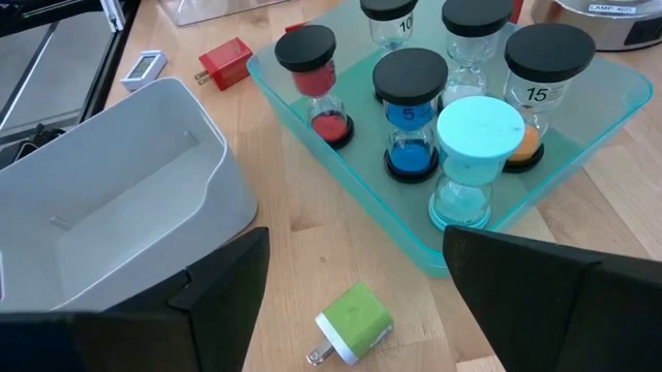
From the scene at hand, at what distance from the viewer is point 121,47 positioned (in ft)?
1.722

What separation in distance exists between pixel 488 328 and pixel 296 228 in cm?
20.7

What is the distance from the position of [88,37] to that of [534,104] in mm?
669

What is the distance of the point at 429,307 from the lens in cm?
22.7

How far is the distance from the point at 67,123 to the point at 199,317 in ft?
1.640

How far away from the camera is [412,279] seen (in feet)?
0.783

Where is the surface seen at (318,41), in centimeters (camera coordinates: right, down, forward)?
(-0.9, -10.5, 24.5)

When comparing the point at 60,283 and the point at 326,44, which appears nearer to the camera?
the point at 326,44

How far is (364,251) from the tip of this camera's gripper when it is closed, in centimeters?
15.3

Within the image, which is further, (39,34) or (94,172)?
(39,34)

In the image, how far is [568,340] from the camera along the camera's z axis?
59 millimetres

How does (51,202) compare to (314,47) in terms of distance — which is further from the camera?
(51,202)

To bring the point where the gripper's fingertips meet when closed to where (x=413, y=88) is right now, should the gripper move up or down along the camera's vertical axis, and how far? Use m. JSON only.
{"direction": "up", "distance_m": 0.077}

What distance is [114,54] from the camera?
1.671 feet

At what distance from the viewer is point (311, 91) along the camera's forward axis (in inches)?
10.47

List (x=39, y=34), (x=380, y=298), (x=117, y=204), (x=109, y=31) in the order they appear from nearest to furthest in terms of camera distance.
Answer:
(x=380, y=298) → (x=117, y=204) → (x=109, y=31) → (x=39, y=34)

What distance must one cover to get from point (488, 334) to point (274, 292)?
7.59 inches

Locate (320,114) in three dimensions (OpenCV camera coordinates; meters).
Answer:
(-0.009, -0.062, 0.297)

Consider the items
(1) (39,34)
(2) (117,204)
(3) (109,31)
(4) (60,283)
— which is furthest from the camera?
(1) (39,34)

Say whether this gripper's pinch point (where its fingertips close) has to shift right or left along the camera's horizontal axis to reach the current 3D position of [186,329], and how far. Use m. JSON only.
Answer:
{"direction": "left", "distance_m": 0.036}

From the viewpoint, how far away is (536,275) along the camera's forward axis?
0.218 feet

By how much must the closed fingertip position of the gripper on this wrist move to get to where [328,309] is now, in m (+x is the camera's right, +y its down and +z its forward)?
(-0.012, 0.058, 0.099)

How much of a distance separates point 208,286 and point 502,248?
6.5 centimetres

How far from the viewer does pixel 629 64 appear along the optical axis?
30.5cm

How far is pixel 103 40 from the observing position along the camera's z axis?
542 mm

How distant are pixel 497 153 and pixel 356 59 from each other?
0.251 meters

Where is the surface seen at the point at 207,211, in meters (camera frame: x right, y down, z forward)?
(-0.088, 0.019, 0.241)
